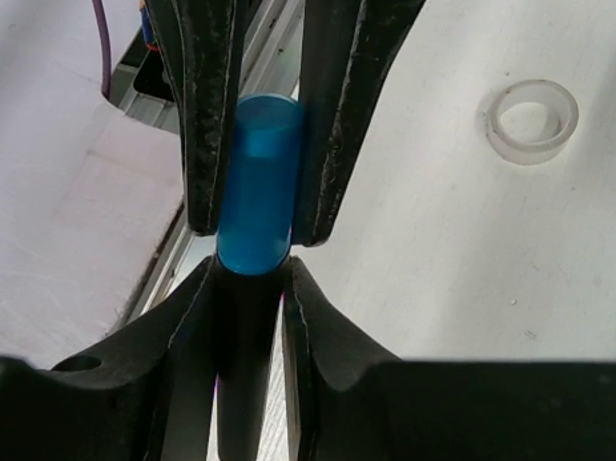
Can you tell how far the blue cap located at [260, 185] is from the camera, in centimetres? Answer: roughly 10.4 cm
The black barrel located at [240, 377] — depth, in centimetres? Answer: roughly 13.3 cm
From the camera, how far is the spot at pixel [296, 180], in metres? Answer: roughly 0.110 m
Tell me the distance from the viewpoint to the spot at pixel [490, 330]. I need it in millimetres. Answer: roughly 312 mm
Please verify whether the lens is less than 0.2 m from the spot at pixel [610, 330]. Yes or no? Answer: no
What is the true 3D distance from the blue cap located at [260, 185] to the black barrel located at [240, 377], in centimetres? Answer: roughly 5.6 cm
